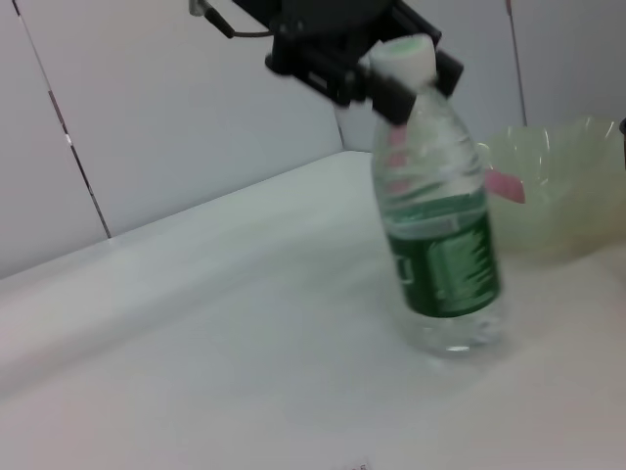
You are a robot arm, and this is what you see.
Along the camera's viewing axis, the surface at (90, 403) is 42 cm out.
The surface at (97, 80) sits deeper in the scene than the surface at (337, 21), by 50 cm.
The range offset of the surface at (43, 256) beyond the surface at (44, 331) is 25 cm.
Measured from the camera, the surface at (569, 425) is 29 cm away.
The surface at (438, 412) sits 32 cm from the camera.
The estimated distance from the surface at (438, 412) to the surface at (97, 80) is 69 cm.
